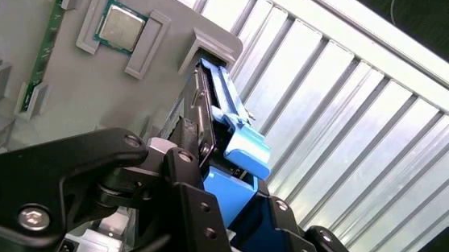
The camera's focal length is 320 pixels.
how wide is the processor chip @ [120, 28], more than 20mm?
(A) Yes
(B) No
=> A
